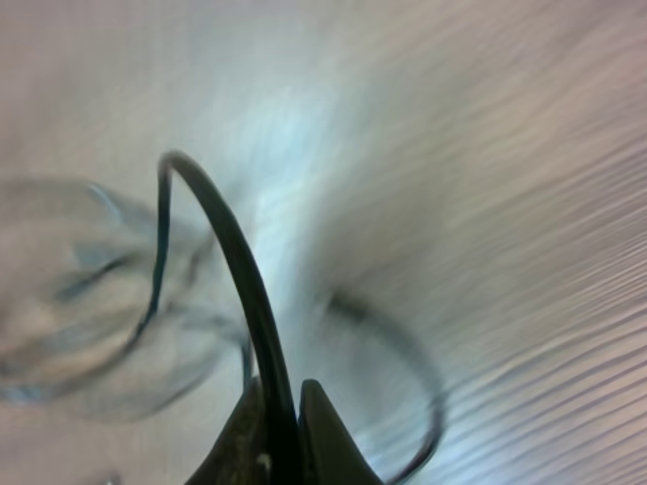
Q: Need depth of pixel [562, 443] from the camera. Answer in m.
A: Around 0.305 metres.
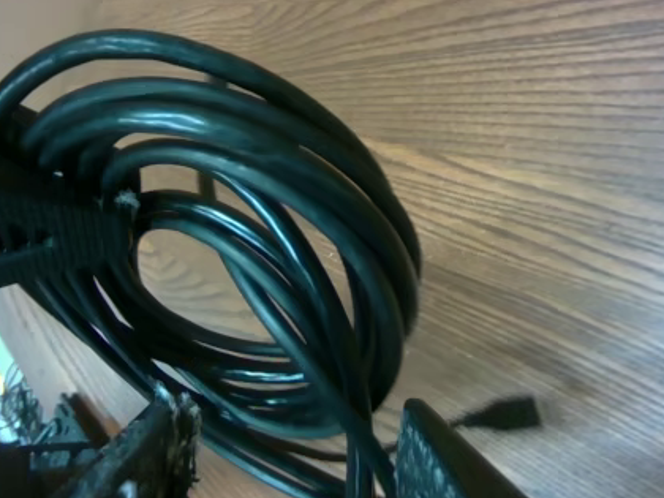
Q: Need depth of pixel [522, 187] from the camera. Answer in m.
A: Around 0.318 metres.
